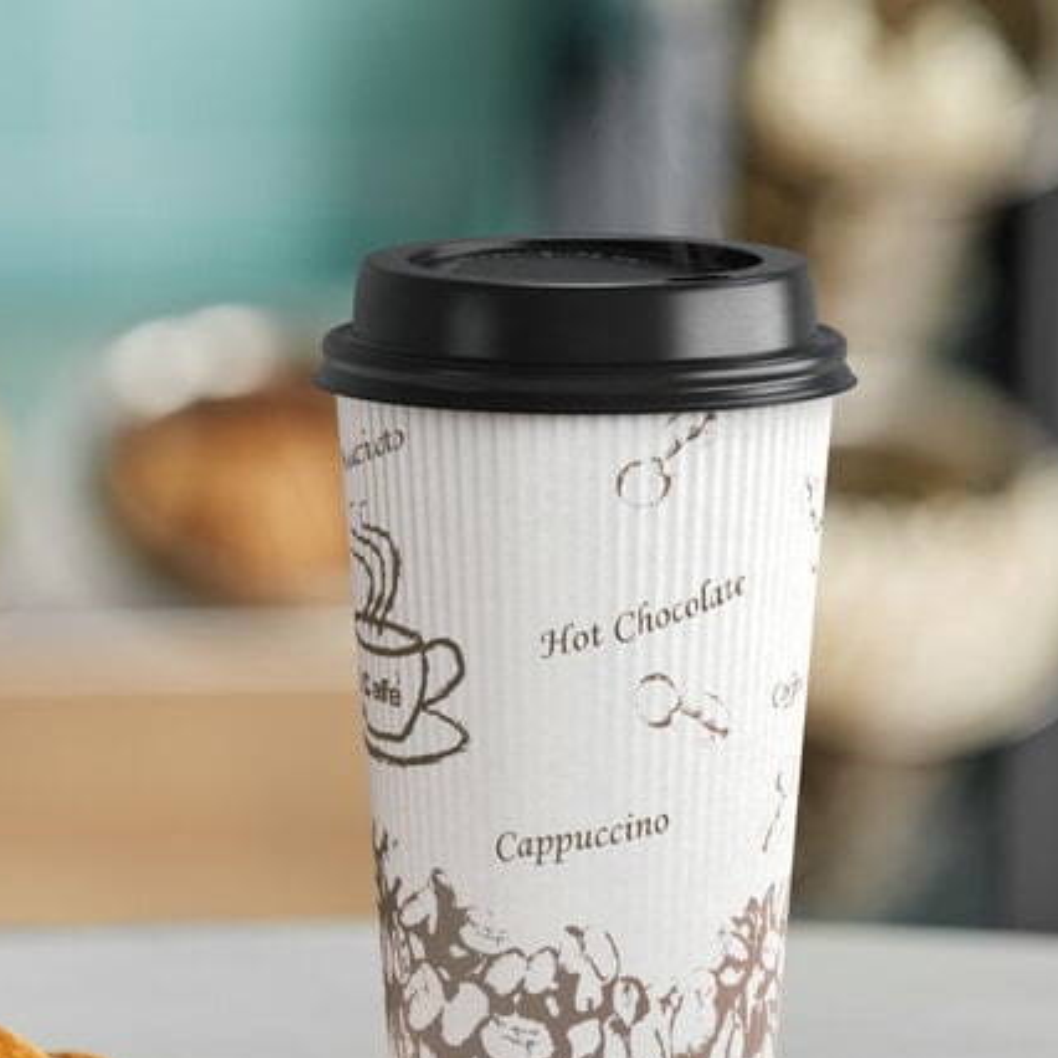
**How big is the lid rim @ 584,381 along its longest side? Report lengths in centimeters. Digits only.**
9.1

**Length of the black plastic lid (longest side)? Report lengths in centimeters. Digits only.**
8.6

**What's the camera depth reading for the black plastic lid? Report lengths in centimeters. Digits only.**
79.3

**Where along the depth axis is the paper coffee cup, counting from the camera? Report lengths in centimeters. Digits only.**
81.1

